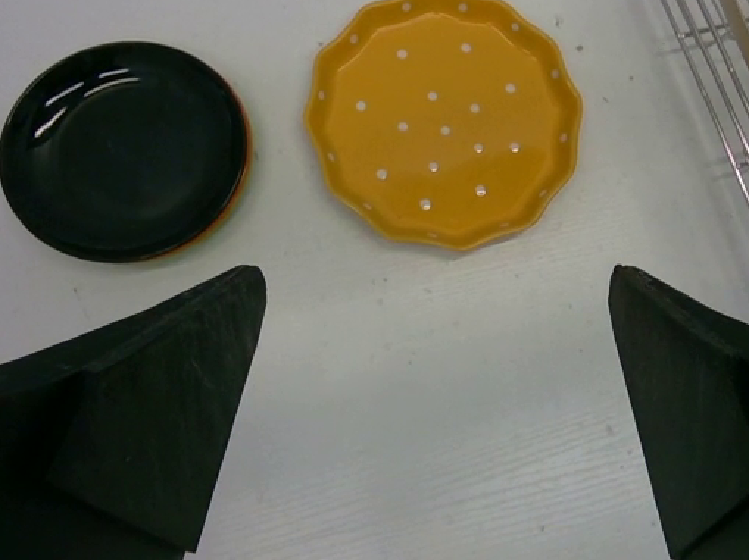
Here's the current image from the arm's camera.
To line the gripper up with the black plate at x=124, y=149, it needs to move 214 mm to the left.
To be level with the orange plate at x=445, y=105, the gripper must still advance 242 mm.
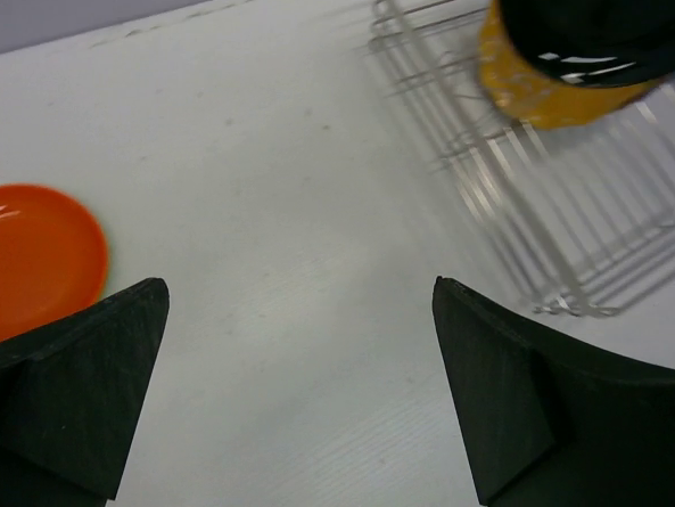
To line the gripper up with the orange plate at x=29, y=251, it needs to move 246 mm to the left.
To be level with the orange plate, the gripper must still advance 155 mm.
